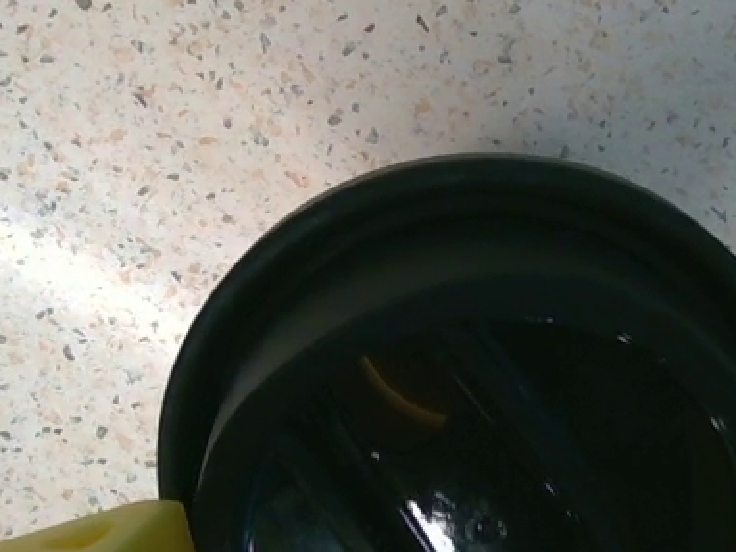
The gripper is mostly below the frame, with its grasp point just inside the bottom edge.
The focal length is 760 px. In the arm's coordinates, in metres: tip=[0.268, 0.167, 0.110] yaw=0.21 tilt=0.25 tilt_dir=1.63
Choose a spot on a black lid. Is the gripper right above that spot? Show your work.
Black lid: at (489, 441)
Going straight down, the gripper lands at: (490, 510)
Gap right in the picture ≈ 0.000 m
Gap up in the picture ≈ 0.010 m
Picture right, in the arm's axes = (cos(yaw), sin(yaw)) = (cos(0.21), sin(0.21)) = (0.978, 0.208)
Picture up, in the arm's axes = (-sin(yaw), cos(yaw)) = (-0.208, 0.978)
Move = gap right × picture right + gap up × picture up = 0.000 × (0.978, 0.208) + 0.010 × (-0.208, 0.978) = (-0.002, 0.010) m
New position = tip + move = (0.268, 0.167) + (-0.002, 0.010) = (0.266, 0.177) m
Length of the move = √((-0.002)² + 0.010²) = 0.010 m
Lined up (within 0.02 m)? 0.010 < 0.02, so yes
